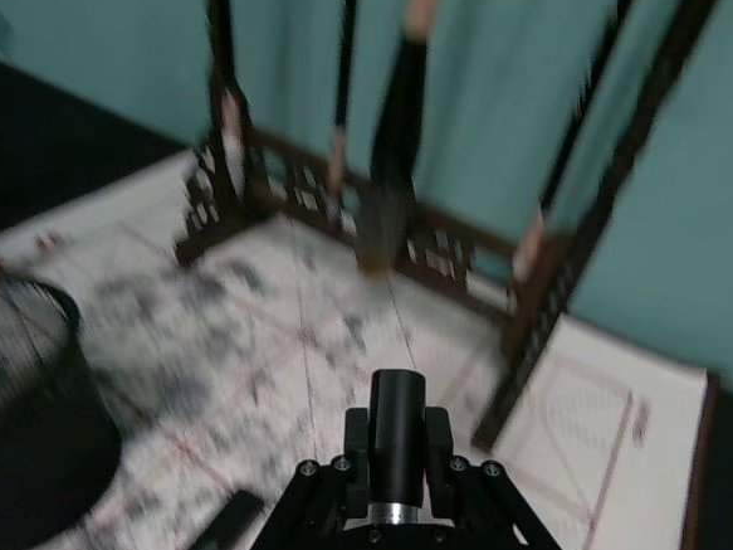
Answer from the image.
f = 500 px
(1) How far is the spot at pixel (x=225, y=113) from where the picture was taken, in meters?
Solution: Approximately 0.315 m.
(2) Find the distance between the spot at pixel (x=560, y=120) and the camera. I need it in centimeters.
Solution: Approximately 32.5 cm.
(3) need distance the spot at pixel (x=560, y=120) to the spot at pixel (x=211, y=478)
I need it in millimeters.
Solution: My estimate is 297 mm.
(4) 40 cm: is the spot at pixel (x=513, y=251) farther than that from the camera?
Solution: no
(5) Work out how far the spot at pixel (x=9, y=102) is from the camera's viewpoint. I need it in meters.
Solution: About 0.464 m.
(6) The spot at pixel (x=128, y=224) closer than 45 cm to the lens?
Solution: yes
